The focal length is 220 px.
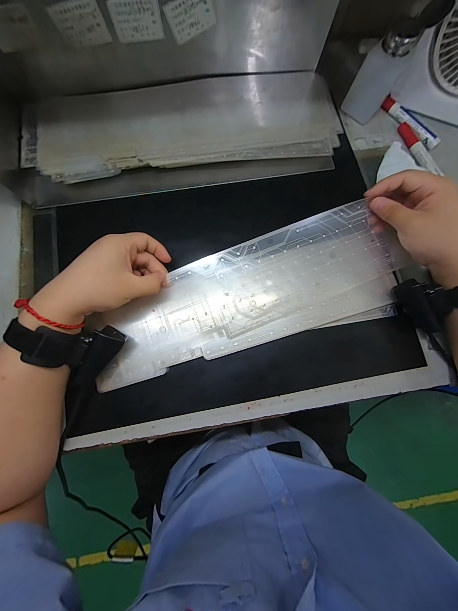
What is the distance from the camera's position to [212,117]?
33.6cm

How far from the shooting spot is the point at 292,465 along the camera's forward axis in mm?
322

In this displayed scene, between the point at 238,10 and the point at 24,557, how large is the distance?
0.626 meters

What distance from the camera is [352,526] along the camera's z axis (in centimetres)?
23.5

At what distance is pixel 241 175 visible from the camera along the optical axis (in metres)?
0.348

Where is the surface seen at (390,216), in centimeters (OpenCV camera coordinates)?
(20.3, -11.1, 27.7)

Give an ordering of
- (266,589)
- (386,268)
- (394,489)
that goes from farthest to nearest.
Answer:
(394,489) → (386,268) → (266,589)

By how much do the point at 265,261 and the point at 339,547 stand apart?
0.317 metres

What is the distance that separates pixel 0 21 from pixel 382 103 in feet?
1.831

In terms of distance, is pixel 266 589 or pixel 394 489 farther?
pixel 394 489

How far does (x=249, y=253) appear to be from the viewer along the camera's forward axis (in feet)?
0.966

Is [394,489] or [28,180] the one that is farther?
[394,489]

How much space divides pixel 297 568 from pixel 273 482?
4.26 inches

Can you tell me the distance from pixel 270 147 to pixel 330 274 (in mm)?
213

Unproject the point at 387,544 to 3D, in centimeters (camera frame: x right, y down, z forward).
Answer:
(14.6, 22.0, 20.4)

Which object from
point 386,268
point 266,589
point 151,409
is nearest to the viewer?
point 266,589

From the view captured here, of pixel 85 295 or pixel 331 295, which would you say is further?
pixel 331 295

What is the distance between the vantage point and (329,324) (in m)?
0.310

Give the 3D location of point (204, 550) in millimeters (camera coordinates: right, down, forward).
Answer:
(-23, 229, 206)

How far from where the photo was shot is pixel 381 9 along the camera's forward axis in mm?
401

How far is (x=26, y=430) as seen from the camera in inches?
8.48

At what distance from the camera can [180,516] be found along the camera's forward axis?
0.302 meters

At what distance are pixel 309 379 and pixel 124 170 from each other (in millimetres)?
408
